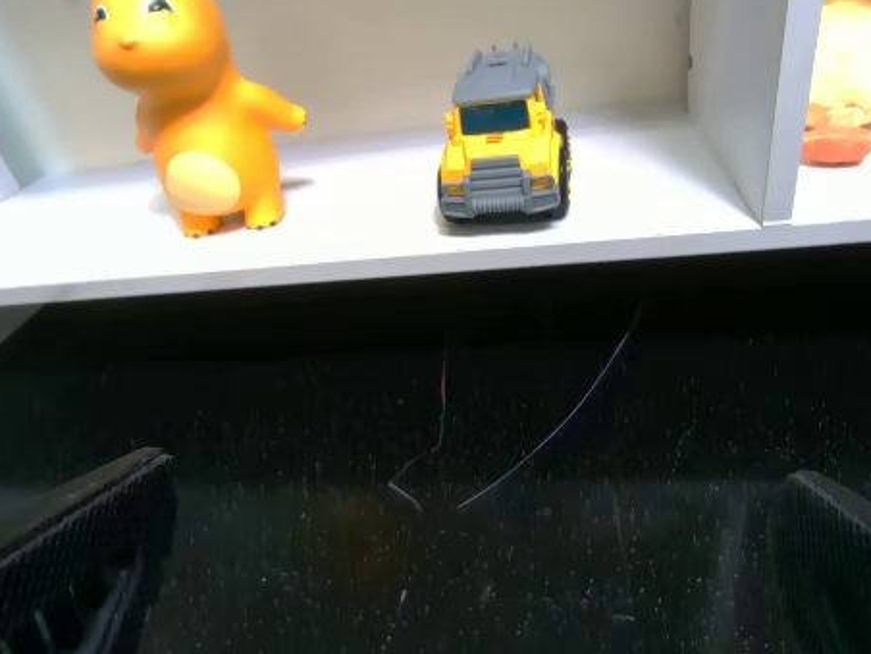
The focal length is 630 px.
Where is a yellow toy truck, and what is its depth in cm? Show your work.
Pixel: (505, 164)
Endpoints: (448, 135), (567, 135)
Apparent size = 567 - 448 = 119 px
Physical size ≈ 5.8 cm
Distance from the camera = focal length × physical size / apparent size = 630 × 5.8 / 119 = 30.7 cm
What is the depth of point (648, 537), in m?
0.257
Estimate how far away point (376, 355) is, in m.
0.395
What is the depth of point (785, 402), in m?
0.308
